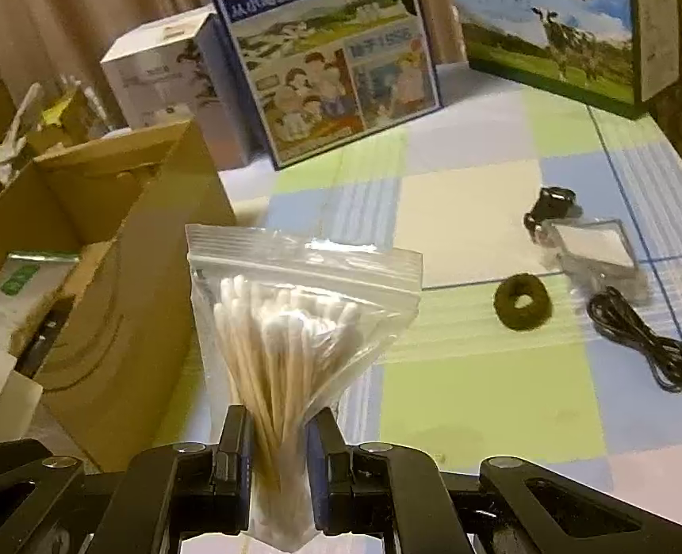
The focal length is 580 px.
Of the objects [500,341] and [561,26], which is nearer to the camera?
[500,341]

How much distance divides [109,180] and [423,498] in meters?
0.586

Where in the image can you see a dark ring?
(522, 303)

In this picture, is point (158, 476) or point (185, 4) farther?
point (185, 4)

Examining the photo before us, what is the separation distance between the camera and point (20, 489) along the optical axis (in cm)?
7.4

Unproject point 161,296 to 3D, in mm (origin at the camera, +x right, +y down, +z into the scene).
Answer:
(-140, 16, 451)

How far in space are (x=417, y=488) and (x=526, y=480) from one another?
0.017 m

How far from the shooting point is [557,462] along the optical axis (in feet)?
1.085

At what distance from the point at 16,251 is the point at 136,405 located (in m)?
0.261

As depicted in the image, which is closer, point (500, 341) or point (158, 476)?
point (158, 476)

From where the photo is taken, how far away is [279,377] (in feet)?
0.445

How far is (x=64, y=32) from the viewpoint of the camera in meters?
1.611

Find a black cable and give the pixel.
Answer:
[644,342]

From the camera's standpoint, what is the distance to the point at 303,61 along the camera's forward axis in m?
0.610

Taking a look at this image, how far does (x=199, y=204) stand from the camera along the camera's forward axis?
1.746 ft

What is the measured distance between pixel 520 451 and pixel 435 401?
70 mm

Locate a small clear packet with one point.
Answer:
(593, 246)

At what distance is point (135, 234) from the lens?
1.377 ft

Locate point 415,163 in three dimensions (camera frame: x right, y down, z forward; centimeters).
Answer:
(8.1, -12.0, 62.2)

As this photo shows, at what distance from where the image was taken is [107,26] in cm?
159.7
